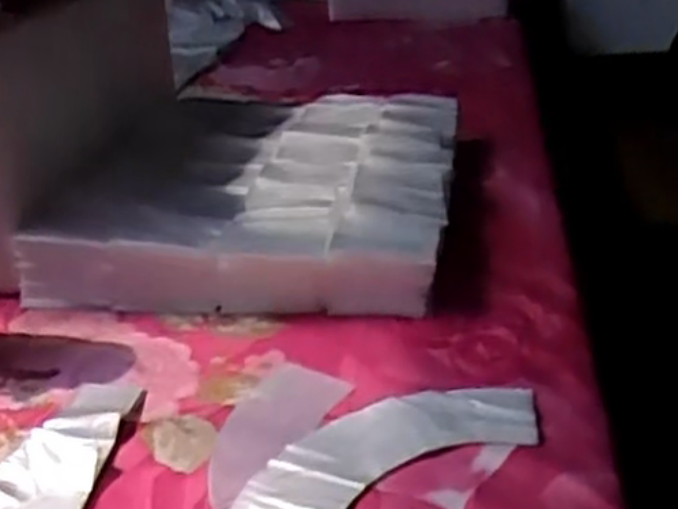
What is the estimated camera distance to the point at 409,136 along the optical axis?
3.251 ft

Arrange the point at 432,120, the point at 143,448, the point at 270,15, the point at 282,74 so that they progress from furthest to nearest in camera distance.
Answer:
the point at 270,15
the point at 282,74
the point at 432,120
the point at 143,448

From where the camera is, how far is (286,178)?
34.66 inches

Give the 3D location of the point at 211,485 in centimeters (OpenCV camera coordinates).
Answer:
(-7.7, 13.9, 60.0)

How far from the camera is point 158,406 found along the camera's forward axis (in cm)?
68.5

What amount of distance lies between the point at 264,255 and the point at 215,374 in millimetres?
103

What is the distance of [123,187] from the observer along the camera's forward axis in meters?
0.86

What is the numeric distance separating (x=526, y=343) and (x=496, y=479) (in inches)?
6.56

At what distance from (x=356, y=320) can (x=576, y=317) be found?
0.588 feet

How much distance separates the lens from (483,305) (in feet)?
2.54

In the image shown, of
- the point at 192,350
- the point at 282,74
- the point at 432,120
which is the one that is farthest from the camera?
the point at 282,74

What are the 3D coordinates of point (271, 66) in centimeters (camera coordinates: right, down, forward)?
(-10.5, -29.5, 150.3)

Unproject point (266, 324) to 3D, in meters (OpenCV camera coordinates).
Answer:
(-0.058, 0.055, 0.779)

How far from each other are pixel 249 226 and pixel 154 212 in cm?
7.9

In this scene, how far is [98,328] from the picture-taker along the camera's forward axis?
2.568 feet

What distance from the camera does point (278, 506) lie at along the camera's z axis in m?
0.58

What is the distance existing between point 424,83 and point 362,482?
1.04 metres

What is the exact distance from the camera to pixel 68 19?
80.4 centimetres

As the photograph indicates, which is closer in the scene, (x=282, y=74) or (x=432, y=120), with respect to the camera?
(x=432, y=120)

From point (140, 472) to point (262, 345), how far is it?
0.514ft

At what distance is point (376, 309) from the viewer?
0.78m

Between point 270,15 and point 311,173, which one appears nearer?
point 311,173

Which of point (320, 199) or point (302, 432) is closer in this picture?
point (302, 432)
